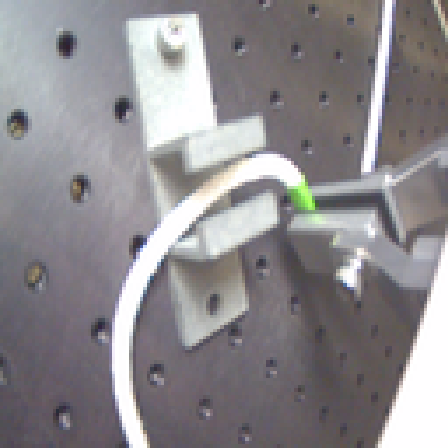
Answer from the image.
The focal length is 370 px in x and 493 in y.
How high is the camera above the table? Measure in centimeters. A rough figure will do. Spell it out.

Twelve centimetres

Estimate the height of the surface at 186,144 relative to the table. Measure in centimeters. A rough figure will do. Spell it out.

Three centimetres

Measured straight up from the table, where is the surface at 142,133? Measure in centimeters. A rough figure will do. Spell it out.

Zero centimetres

